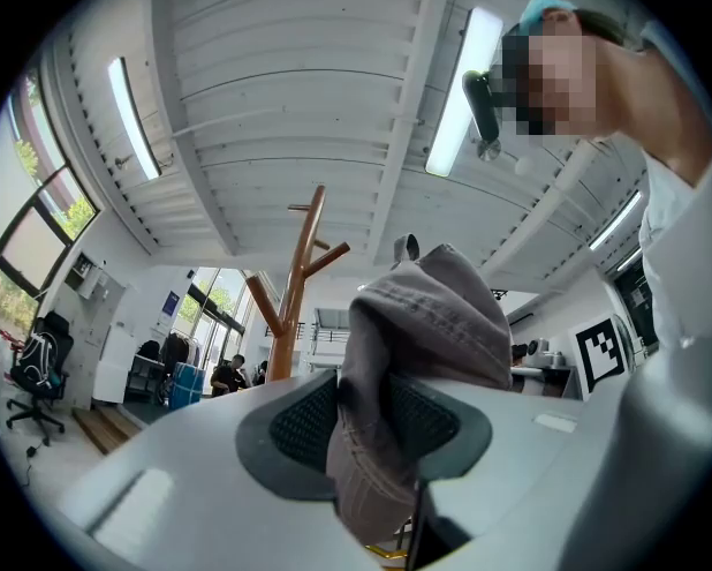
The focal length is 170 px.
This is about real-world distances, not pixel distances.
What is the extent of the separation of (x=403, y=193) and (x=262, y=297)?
1.823m

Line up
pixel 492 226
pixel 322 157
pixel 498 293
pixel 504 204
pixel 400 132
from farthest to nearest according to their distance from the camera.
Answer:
pixel 498 293 > pixel 492 226 > pixel 504 204 > pixel 322 157 > pixel 400 132

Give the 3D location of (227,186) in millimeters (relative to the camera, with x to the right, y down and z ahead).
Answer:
(-1382, -1056, 1478)

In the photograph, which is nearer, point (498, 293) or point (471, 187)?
point (471, 187)

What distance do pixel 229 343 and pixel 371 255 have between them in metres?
6.063

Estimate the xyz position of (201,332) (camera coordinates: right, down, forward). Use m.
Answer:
(-4.301, 1.316, 3.855)

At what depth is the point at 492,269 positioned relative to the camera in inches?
90.97

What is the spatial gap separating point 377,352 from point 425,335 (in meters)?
0.030

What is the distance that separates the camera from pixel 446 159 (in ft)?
3.240

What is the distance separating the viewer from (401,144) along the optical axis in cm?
107.1

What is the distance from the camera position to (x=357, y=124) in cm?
109.2

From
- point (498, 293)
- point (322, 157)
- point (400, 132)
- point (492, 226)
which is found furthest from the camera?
point (498, 293)

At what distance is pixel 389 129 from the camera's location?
111.8cm

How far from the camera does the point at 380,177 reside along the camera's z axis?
1487 millimetres

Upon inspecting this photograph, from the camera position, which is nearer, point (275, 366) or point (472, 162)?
point (275, 366)

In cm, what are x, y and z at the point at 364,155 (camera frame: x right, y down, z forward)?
(6.9, -114.1, 131.1)

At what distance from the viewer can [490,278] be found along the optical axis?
2.568 metres

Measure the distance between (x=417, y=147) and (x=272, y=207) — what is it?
1.599m

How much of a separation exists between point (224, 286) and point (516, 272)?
295.56 inches

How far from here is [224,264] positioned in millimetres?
2202

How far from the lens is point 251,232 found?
206.4 centimetres

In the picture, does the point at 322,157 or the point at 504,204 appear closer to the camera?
the point at 322,157

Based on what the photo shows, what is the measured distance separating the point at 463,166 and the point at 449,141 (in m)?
0.590
